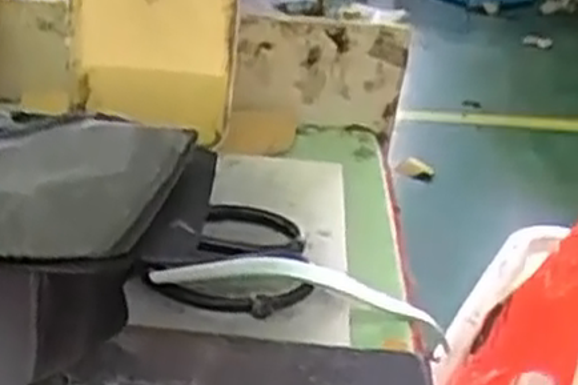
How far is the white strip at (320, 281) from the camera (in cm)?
52.4
